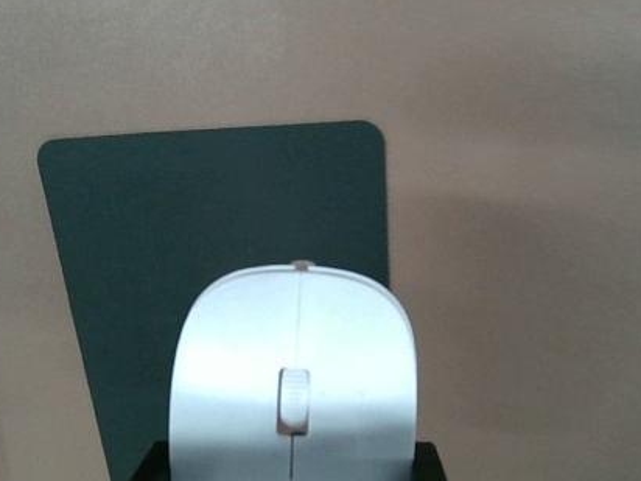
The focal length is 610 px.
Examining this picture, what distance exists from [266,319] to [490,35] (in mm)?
177

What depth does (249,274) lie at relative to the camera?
0.134 m

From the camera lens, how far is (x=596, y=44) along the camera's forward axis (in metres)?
0.248

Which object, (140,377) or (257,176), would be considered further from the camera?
(140,377)

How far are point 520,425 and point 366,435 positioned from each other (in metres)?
0.201

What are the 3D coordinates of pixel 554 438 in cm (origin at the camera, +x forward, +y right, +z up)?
(30.4, 12.1, -10.2)

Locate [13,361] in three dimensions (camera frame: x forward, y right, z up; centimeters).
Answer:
(32.6, -16.7, -6.6)

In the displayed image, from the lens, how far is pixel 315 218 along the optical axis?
28.2 cm

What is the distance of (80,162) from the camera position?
28.7 cm

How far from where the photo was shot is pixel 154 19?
26.4 centimetres

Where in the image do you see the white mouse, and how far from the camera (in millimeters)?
[291,445], 133 millimeters

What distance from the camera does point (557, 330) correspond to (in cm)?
28.7

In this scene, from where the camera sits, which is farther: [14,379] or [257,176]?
[14,379]

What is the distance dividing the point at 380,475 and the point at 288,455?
0.070ft

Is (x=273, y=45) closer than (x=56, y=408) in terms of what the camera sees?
Yes

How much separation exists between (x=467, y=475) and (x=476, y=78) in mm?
204

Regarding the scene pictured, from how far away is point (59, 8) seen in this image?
26.7 cm

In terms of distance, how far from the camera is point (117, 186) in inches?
11.34
